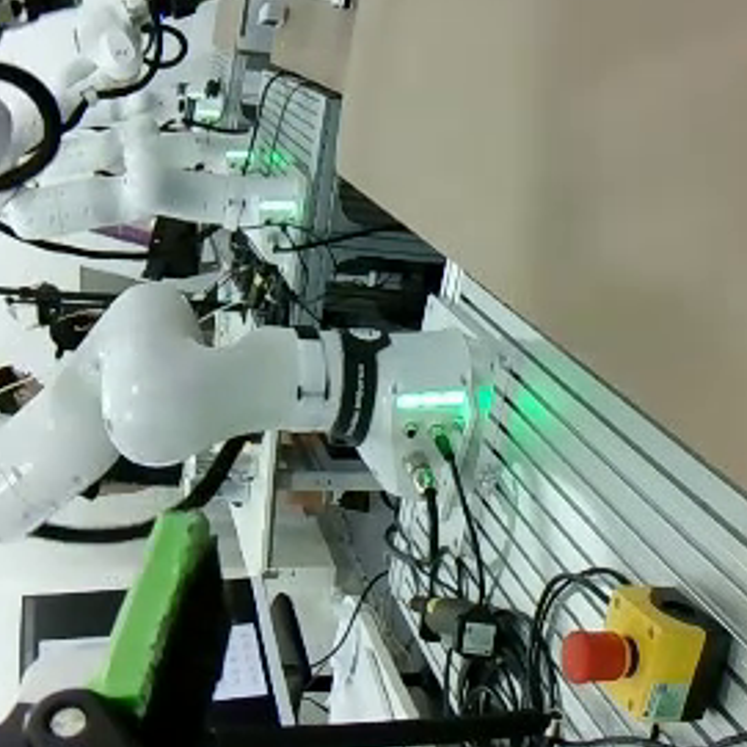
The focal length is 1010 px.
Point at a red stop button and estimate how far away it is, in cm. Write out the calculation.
Position in the image: (624, 651)
Opposite edges: (560, 657), (638, 657)
Span in the image = 638 - 560 = 78 px
Real span ≈ 5.2 cm
Depth = focal length * real span / span in the image = 1010 * 5.2 / 78 = 67.3 cm
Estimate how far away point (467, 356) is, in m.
1.089
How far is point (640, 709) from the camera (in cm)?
66.1
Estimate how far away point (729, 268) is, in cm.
45.7
